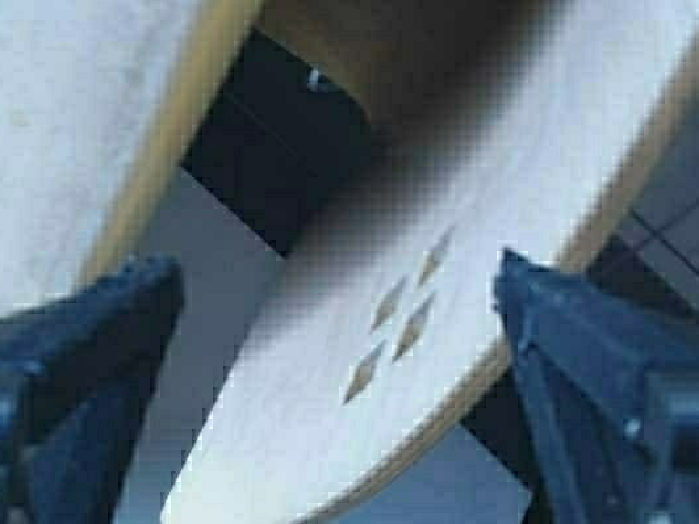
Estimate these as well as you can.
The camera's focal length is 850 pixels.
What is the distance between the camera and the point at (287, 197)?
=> 122.0 cm
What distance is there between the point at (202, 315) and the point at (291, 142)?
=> 30.8 cm
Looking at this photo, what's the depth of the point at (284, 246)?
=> 116.6 cm
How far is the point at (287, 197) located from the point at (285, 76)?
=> 17.6 cm
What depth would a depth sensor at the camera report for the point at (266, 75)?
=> 115.4 cm
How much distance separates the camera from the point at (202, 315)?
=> 102.4 cm
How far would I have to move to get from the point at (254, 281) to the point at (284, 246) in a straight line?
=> 8.4 cm
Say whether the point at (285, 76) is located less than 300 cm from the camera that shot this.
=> yes
